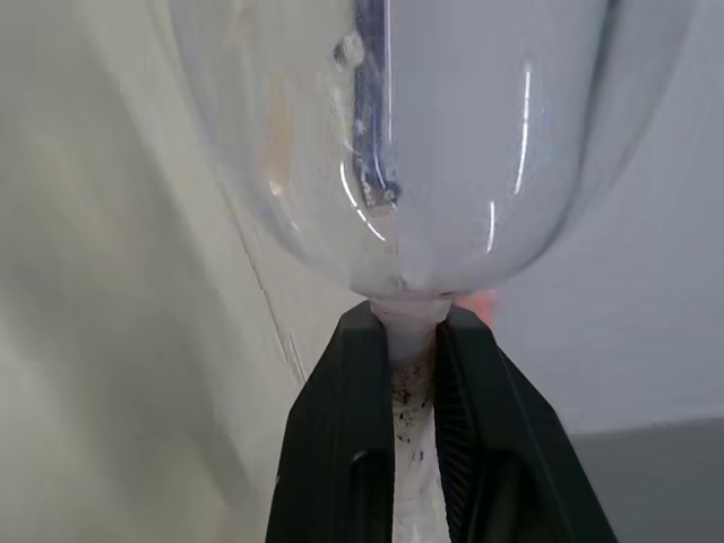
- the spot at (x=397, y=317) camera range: 7.8 cm
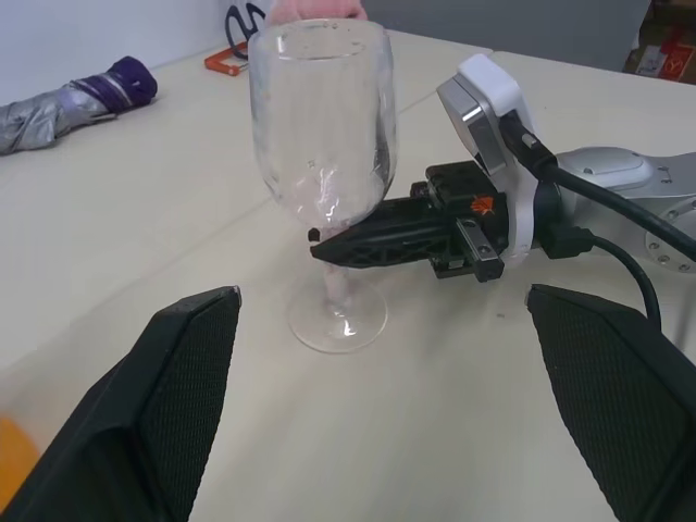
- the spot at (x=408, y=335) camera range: 27.1 cm
